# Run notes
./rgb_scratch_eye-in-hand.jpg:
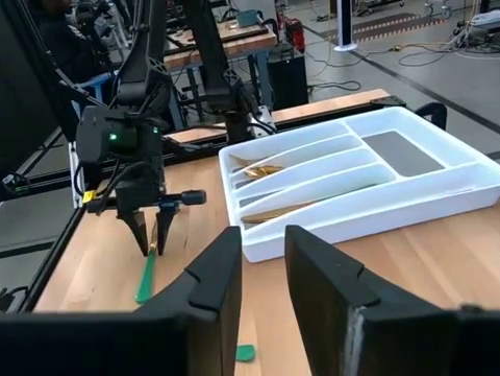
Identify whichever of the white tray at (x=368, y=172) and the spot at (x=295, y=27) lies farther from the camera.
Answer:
Checking the white tray at (x=368, y=172) against the spot at (x=295, y=27), the farther from the camera turns out to be the spot at (x=295, y=27).
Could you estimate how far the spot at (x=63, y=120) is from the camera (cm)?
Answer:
The camera sees the spot at (x=63, y=120) at a depth of 71.2 cm.
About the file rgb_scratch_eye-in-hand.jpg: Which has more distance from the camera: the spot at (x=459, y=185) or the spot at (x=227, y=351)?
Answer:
Between the spot at (x=227, y=351) and the spot at (x=459, y=185), the more distant from the lens is the spot at (x=459, y=185).
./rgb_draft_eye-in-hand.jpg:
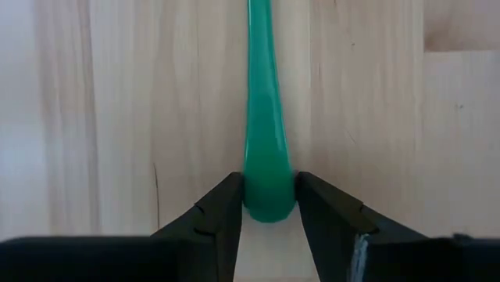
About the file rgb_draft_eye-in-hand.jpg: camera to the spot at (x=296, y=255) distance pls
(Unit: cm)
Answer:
The camera depth at the spot at (x=296, y=255) is 10.8 cm.
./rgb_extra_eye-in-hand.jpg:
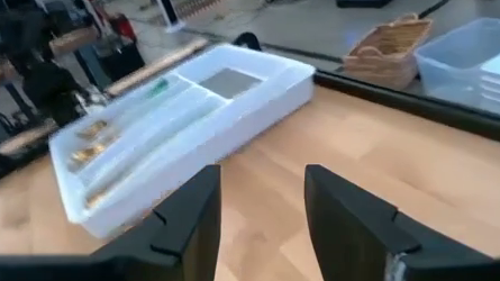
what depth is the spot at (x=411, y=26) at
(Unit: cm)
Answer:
The range from the camera to the spot at (x=411, y=26) is 213.0 cm.
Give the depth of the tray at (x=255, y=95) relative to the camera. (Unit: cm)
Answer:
From the viewpoint of this photo, the tray at (x=255, y=95) is 55.5 cm away.
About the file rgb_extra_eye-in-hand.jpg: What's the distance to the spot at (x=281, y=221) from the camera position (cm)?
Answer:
The range from the camera to the spot at (x=281, y=221) is 39.3 cm.
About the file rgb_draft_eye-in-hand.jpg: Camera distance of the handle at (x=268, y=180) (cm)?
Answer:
The distance between the lens and the handle at (x=268, y=180) is 9.8 cm.
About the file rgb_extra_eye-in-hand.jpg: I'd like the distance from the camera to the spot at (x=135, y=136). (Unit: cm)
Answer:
The spot at (x=135, y=136) has a depth from the camera of 60.0 cm.
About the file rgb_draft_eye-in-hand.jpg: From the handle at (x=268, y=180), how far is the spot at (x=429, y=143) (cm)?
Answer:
The distance from the handle at (x=268, y=180) to the spot at (x=429, y=143) is 6.8 cm.
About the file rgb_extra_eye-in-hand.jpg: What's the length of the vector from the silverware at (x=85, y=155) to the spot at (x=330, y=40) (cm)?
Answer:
The segment joining the silverware at (x=85, y=155) and the spot at (x=330, y=40) has a length of 264.3 cm.
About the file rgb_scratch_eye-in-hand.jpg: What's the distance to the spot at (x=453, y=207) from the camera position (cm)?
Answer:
From the lens, the spot at (x=453, y=207) is about 48.4 cm away.
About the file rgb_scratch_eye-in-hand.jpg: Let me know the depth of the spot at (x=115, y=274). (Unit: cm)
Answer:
The distance between the lens and the spot at (x=115, y=274) is 51.4 cm.
